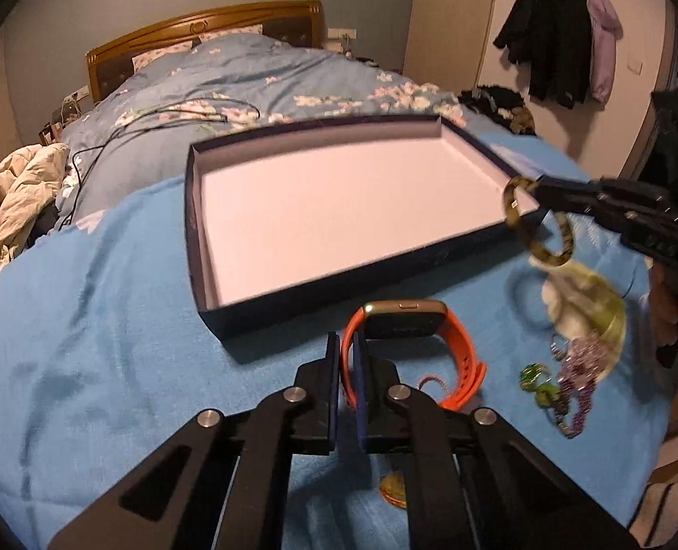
In camera coordinates, the point at x=153, y=162 has a depth of 35.1 centimeters.
In camera coordinates, the point at x=381, y=205 has a depth of 21.7 centimeters.
In camera coordinates, the point at x=411, y=268 has a depth of 16.6 centimeters.
In camera coordinates, the point at x=485, y=227 has a depth of 17.1 centimeters.
In camera coordinates, the point at x=164, y=370 has a depth of 12.4 centimeters.
